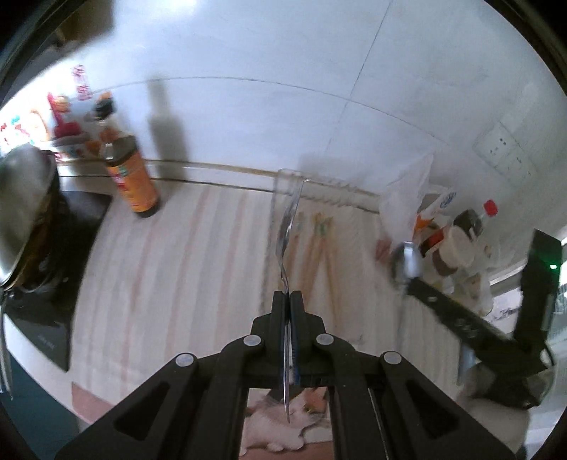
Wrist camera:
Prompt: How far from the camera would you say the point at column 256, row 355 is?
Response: 6.9 centimetres

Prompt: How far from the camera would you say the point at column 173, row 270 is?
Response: 33.4 centimetres

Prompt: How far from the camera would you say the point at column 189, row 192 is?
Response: 40.4 centimetres

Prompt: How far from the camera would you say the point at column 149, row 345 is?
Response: 27.1 centimetres

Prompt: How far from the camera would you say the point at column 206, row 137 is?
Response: 33.1 centimetres

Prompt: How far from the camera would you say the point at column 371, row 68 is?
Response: 19.7 centimetres

